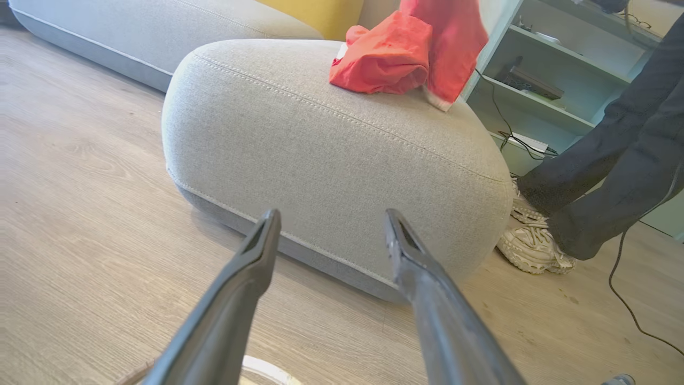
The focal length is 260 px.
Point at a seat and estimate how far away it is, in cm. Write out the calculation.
Position in the image: (331, 149)
Edge pixels: (171, 80), (497, 237)
Apparent size = sqrt((497 - 171)^2 + (237 - 80)^2) = 362 px
Physical size ≈ 54.2 cm
Depth = focal length * physical size / apparent size = 260 * 54.2 / 362 = 38.9 cm
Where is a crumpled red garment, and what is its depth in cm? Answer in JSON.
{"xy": [382, 59], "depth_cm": 34.2}
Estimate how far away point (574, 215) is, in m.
0.708
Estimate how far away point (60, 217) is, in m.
0.452
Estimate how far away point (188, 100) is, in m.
0.382
